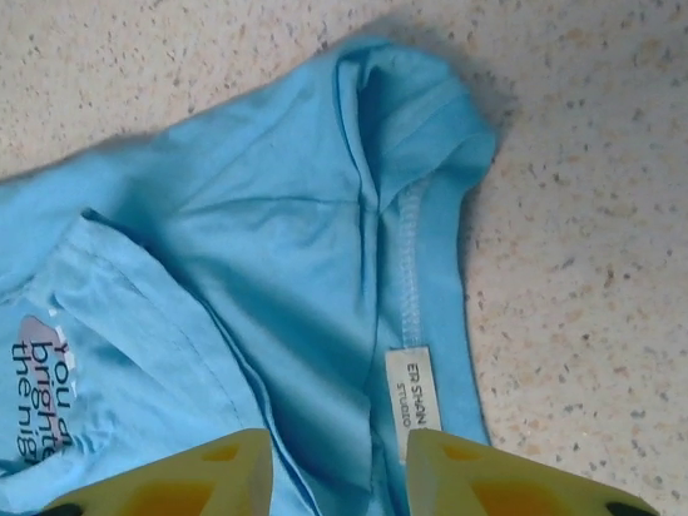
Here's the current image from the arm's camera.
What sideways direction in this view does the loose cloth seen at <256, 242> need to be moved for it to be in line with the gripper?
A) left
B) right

B

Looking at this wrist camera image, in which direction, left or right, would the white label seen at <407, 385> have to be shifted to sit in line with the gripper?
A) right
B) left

B

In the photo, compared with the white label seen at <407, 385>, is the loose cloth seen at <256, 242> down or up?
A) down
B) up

B

